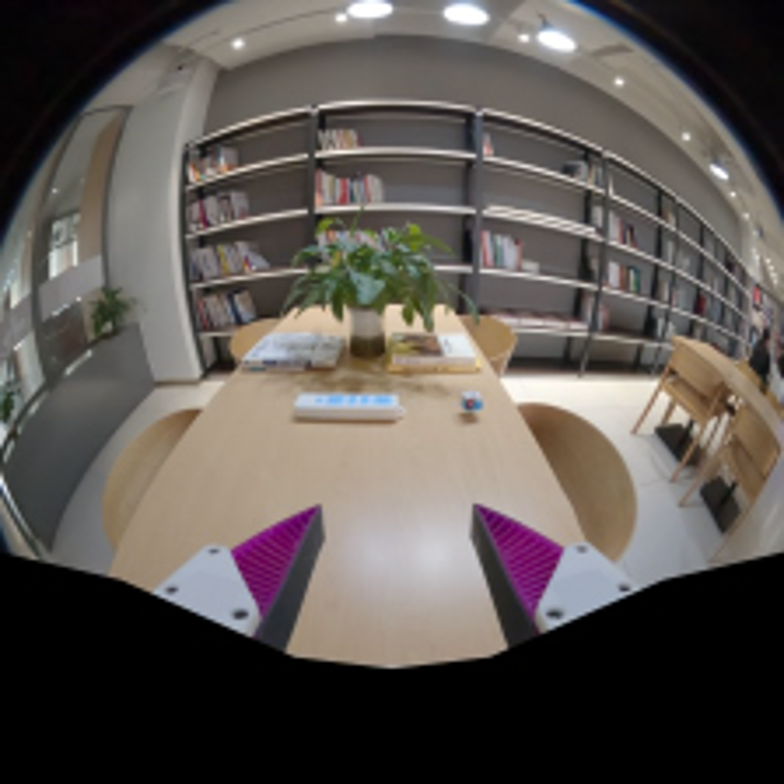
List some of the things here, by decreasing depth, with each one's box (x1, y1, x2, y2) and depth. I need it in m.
- wooden chair: [462, 315, 518, 374], 1.166 m
- wooden chair: [228, 318, 280, 360], 1.024 m
- book: [242, 332, 343, 371], 0.763 m
- book: [388, 332, 476, 368], 0.759 m
- white power strip: [294, 392, 406, 420], 0.554 m
- small blue white object: [462, 392, 483, 413], 0.548 m
- wooden chair: [518, 402, 637, 560], 0.477 m

